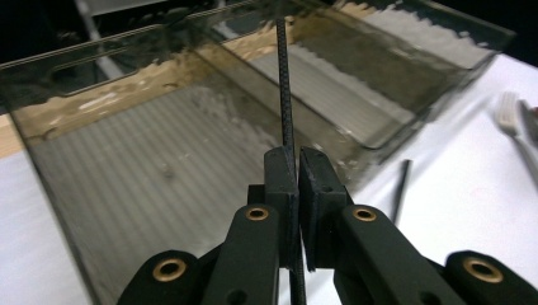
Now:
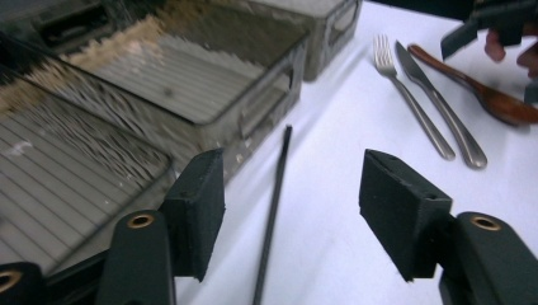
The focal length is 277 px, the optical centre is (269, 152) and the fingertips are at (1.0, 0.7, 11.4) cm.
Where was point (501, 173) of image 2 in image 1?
out of view
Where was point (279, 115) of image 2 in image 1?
[401, 148]
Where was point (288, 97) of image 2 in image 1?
[415, 134]
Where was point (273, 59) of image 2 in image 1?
[412, 99]
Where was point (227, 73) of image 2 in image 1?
[351, 94]
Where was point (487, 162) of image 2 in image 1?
out of view
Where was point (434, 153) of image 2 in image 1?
out of view
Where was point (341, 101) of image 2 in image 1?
[459, 147]
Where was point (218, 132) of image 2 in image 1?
[373, 157]
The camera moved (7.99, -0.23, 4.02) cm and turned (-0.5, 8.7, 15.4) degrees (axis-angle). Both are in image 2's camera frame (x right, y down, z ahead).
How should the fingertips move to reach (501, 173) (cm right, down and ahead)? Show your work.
In image 1: out of view, so can't triangulate
Depth ≈ 24.7 cm
Right of the camera ≈ 21.0 cm
Down from the camera ≈ 1.9 cm
From the fingertips = (right, down, depth) − fingertips = (21.0, 1.9, 24.7) − (1.0, 0.7, 11.4) = (20.0, 1.2, 13.3) cm
Is that point where the fingertips would close? no
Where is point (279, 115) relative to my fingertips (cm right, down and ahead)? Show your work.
In image 1: (401, 148)
Lens distortion: small
Corrected for the turn = (401, 148) rotated by (0.5, -8.7, -15.4) degrees = (347, 118)
Shift in x = 347 − 279 = 68 px
Pixels from centre = 347 − 269 = 78 px
Depth = (focal length × move right − pixels from centre × move ahead) / shift = (277 × 7.99 − 78 × 4.02) / 68 = (2213.23 − 313.56) / 68 = 1899.67 / 68 = 27.9 cm
Right of the camera = (x − centre x) × depth / focal length = (279 − 269) × 27.9 / 277 = 1.0 cm
Down from the camera = (y − centre y) × depth / focal length = (115 − 152) × 27.9 / 277 = -3.7 cm
From the fingertips = (right, down, depth) − fingertips = (1.0, -3.7, 27.9) − (1.0, 0.7, 11.4) = (0.0, -4.4, 16.5) cm
Is that point where the fingertips would close? no
